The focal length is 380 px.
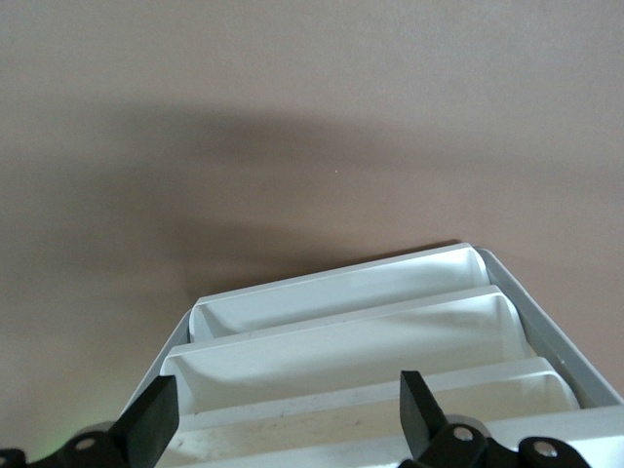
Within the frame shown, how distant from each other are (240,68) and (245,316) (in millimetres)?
211

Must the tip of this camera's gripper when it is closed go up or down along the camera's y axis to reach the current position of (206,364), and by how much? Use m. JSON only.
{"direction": "down", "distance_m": 0.035}

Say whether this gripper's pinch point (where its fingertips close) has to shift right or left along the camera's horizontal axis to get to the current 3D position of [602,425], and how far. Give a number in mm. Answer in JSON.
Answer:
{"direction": "right", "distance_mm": 134}

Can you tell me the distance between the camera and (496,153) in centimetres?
29.7

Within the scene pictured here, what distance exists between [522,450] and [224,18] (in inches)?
11.71

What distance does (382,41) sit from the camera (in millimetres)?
270

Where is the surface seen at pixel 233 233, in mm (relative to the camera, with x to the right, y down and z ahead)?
(-72, -4, 336)

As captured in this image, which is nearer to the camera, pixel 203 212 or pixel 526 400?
pixel 526 400

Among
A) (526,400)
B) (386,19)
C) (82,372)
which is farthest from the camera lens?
(82,372)

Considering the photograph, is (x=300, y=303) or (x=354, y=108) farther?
(x=300, y=303)

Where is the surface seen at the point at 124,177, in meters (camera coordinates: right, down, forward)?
(-0.162, -0.051, 0.319)

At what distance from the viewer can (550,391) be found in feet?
0.620

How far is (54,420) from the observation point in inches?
17.41

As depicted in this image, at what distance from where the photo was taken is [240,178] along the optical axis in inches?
12.43

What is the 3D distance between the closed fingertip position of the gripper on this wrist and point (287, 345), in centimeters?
11.6

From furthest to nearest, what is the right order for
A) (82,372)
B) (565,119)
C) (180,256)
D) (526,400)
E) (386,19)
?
1. (82,372)
2. (180,256)
3. (565,119)
4. (386,19)
5. (526,400)

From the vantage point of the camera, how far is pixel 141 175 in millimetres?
318

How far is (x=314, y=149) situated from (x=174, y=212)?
5.30 inches

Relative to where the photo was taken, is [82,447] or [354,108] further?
[354,108]

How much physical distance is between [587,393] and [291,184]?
23.5 cm

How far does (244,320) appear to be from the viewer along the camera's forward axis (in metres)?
0.351

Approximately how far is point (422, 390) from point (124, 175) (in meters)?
0.293

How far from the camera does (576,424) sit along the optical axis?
6.52 inches

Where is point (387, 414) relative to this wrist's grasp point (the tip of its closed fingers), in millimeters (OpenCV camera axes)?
(51, 36, 44)

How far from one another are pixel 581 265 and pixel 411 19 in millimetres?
256

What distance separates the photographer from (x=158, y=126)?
0.301 metres

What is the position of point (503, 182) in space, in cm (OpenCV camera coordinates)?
(15.4, -4.5, 30.7)
